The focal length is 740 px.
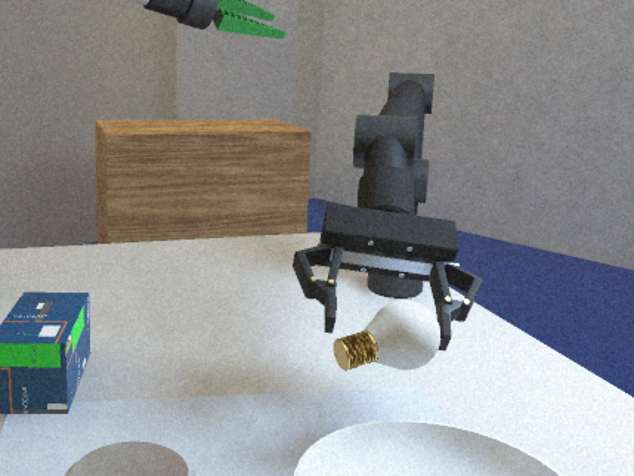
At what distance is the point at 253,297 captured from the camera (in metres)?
0.967

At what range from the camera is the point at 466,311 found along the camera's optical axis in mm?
631

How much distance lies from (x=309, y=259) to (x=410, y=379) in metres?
0.196

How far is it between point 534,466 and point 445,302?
140 mm

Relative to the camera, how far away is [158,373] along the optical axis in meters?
0.739

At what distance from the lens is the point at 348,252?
25.83 inches

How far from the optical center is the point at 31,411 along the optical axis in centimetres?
63.7

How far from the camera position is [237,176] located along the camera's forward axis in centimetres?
233.7

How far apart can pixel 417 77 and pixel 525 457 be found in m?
0.621

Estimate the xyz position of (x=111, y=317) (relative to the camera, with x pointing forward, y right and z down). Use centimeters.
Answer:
(87.2, -24.6, 9.5)

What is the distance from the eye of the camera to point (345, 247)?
659 mm

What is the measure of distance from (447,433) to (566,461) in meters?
0.121

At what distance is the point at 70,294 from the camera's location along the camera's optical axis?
2.417 ft

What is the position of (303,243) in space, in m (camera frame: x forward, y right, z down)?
(1.233, -0.023, 0.008)

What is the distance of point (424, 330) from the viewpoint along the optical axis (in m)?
0.584

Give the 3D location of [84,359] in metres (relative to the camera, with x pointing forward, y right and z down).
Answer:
(0.729, -0.232, 0.123)

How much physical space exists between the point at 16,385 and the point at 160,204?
1.669m
